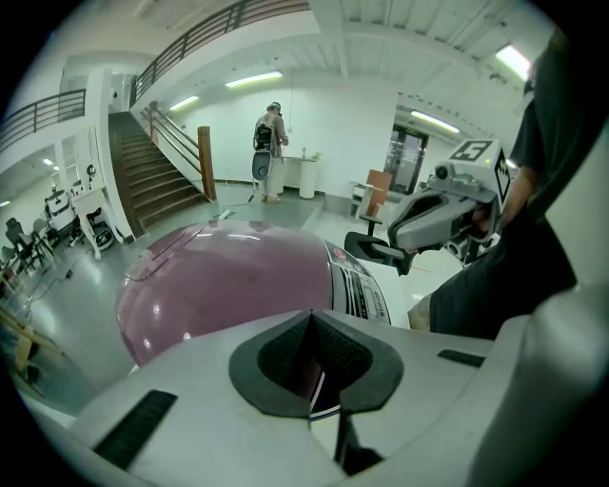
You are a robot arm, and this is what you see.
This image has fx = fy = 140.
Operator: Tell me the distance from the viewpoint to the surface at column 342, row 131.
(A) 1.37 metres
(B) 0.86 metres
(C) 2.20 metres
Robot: C
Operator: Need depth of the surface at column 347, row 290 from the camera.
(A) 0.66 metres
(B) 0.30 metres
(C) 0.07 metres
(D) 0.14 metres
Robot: D
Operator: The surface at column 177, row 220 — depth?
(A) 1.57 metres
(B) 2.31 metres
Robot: A
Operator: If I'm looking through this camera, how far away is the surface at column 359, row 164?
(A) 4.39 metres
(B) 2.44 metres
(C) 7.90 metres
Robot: B
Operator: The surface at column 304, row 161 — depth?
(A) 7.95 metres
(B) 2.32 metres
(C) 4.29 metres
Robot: B
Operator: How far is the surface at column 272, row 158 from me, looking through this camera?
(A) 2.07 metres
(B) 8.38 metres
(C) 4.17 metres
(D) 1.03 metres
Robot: A
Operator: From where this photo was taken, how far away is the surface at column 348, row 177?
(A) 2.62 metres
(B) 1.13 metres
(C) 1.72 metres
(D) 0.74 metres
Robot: A
